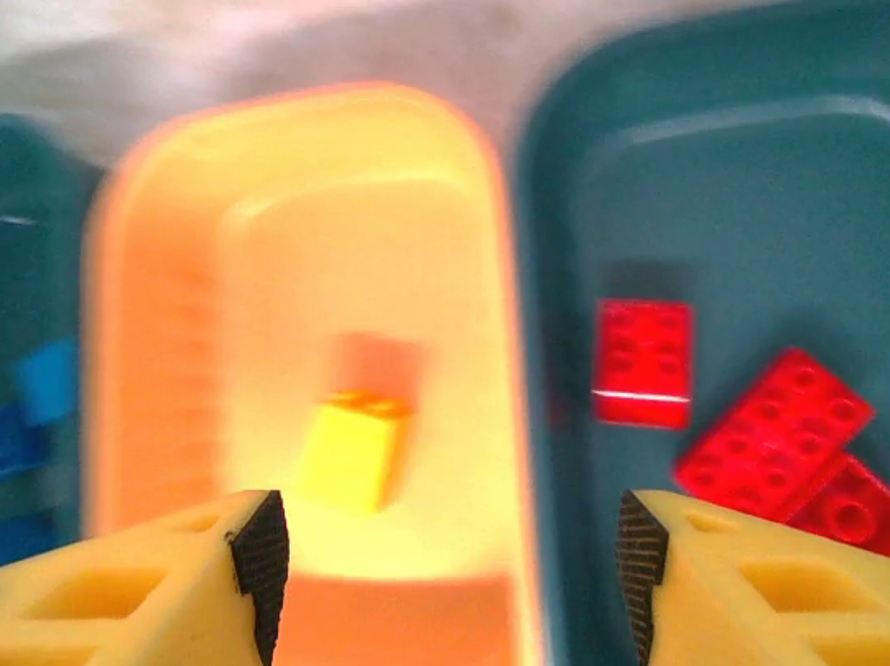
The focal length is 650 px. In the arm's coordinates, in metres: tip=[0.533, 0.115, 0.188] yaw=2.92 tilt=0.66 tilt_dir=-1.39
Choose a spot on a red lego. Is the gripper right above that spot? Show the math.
Red lego: at (640, 385)
Spot straight below the gripper: (559, 441)
Gap right in the picture ≈ 0.026 m
Gap up in the picture ≈ 0.017 m
Picture right, in the arm's axes = (cos(yaw), sin(yaw)) = (cos(2.92), sin(2.92)) = (-0.976, 0.220)
Picture up, in the arm's axes = (-sin(yaw), cos(yaw)) = (-0.220, -0.976)
Move = gap right × picture right + gap up × picture up = 0.026 × (-0.976, 0.220) + 0.017 × (-0.220, -0.976) = (-0.029, -0.011) m
Target = tip + move = (0.533, 0.115) + (-0.029, -0.011) = (0.504, 0.104) m
Length of the move = √((-0.029)² + (-0.011)²) = 0.031 m
Lined up (within 0.02 m)? 0.031 ≥ 0.02, so no
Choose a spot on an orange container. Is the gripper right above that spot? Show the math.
Orange container: at (301, 247)
Spot straight below the gripper: (559, 441)
Gap right in the picture ≈ -0.124 m
Gap up in the picture ≈ 0.081 m
Picture right, in the arm's axes = (cos(yaw), sin(yaw)) = (cos(2.92), sin(2.92)) = (-0.976, 0.220)
Picture up, in the arm's axes = (-sin(yaw), cos(yaw)) = (-0.220, -0.976)
Move = gap right × picture right + gap up × picture up = -0.124 × (-0.976, 0.220) + 0.081 × (-0.220, -0.976) = (0.103, -0.106) m
Target = tip + move = (0.533, 0.115) + (0.103, -0.106) = (0.636, 0.009) m
Length of the move = √(0.103² + (-0.106)²) = 0.148 m
Lined up (within 0.02 m)? 0.148 ≥ 0.02, so no
